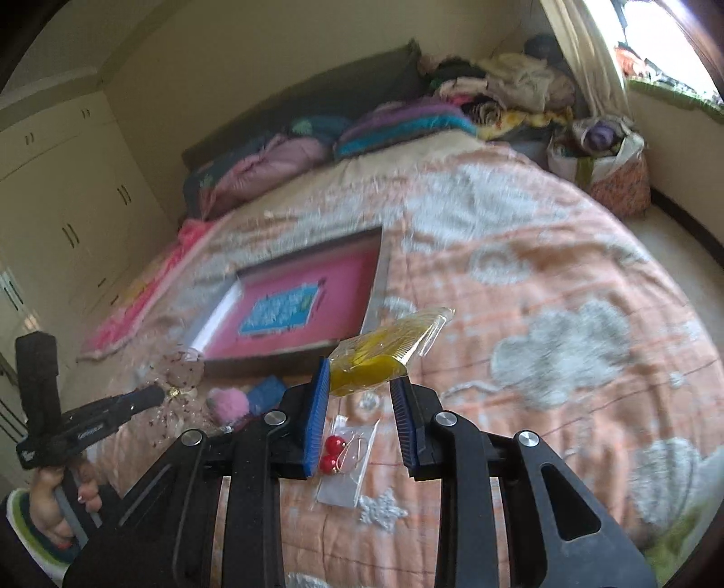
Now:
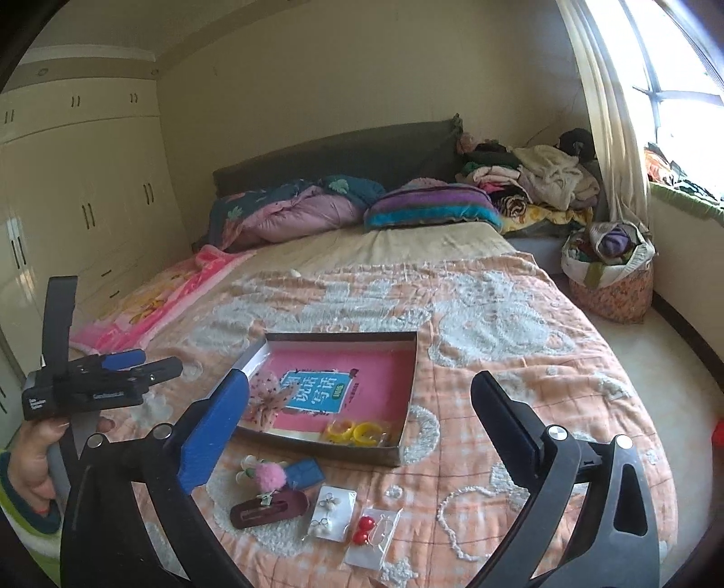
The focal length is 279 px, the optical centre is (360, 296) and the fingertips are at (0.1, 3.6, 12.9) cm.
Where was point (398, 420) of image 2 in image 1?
[363, 311]
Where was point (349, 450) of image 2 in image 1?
[312, 355]
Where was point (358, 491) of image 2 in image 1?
[328, 407]
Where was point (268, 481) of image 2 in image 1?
[226, 408]
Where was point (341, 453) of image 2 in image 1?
[307, 363]
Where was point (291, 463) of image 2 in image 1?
[254, 386]
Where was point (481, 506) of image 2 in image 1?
[482, 407]
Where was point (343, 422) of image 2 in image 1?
[310, 331]
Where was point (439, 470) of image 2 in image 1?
[421, 365]
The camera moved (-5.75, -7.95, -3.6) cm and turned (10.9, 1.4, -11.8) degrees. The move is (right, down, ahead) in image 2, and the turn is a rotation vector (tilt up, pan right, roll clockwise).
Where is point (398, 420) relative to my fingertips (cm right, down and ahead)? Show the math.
In image 1: (363, 311)
Lens distortion: too large to triangulate
Depth ≈ 32.4 cm
Right of the camera ≈ 4.9 cm
Down from the camera ≈ 15.6 cm
From the fingertips = (right, down, depth) − fingertips = (4.9, 15.6, 32.4) − (0.1, 3.6, 12.9) = (4.8, 12.0, 19.5) cm
Between the fingers? no
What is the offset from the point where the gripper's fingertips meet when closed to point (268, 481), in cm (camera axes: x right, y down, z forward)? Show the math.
In image 1: (226, 408)
Lens distortion: large, but it has little effect on this depth
Without the rotation = (226, 408) rotated by (-10.9, -1.4, 11.8) degrees = (176, 442)
Shift in x = 176 − 268 = -92 px
Pixels from centre = 176 − 360 = -184 px
Depth = (focal length × move right − pixels from centre × move ahead) ÷ shift = (279 × (-5.75) − (-184) × (-3.6)) ÷ (-92) = (-1604.25 − 662.4) ÷ (-92) = -2266.65 ÷ (-92) = 24.6 cm
Right of the camera ≈ -10.2 cm
Down from the camera ≈ 20.5 cm
From the fingertips = (right, down, depth) − fingertips = (-10.2, 20.5, 24.6) − (0.1, 3.6, 12.9) = (-10.3, 16.9, 11.7) cm
Between the fingers? no
